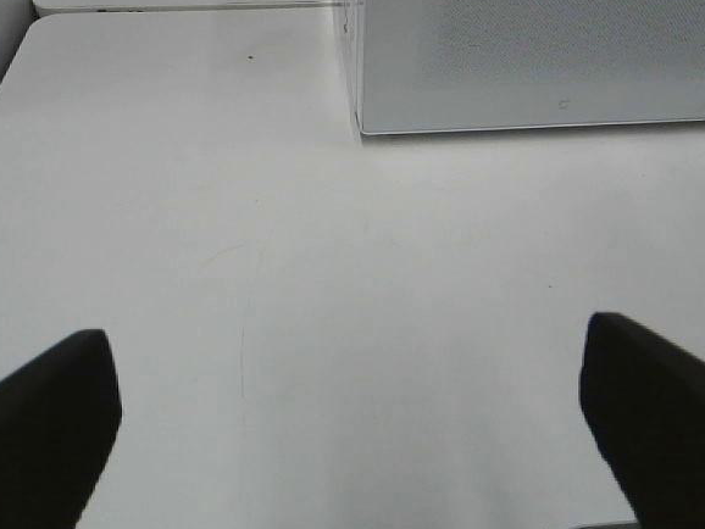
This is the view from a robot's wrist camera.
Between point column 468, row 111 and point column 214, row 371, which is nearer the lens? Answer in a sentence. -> Of point column 214, row 371 and point column 468, row 111, nearest the camera position is point column 214, row 371.
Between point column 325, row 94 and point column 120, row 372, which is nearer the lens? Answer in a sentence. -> Of point column 120, row 372 and point column 325, row 94, nearest the camera position is point column 120, row 372.
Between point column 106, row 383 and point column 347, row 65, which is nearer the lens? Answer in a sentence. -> Of point column 347, row 65 and point column 106, row 383, nearest the camera position is point column 106, row 383.
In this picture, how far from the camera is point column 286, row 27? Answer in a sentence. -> The camera depth at point column 286, row 27 is 66.8 centimeters.
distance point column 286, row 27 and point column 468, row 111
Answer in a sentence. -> The distance from point column 286, row 27 to point column 468, row 111 is 26.4 centimeters.
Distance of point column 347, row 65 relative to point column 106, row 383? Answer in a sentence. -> In the real scene, point column 106, row 383 and point column 347, row 65 are separated by 51.9 centimeters, point to point.
